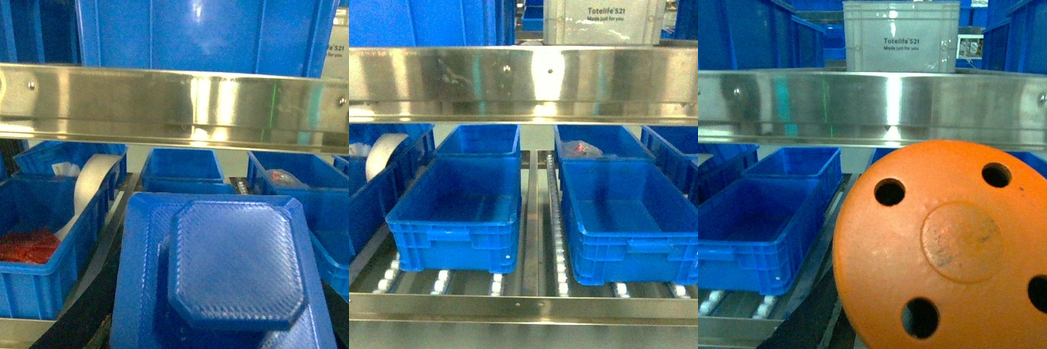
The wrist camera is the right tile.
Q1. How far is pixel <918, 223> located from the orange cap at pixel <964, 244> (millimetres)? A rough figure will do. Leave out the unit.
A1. 13

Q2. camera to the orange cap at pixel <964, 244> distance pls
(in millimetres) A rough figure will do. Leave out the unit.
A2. 77

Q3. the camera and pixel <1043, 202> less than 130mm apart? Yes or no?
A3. yes

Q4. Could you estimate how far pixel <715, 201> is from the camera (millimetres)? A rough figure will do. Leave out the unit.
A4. 956

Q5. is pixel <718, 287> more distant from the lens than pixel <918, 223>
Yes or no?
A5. yes

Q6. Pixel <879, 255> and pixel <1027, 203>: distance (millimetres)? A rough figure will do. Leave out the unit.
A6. 44

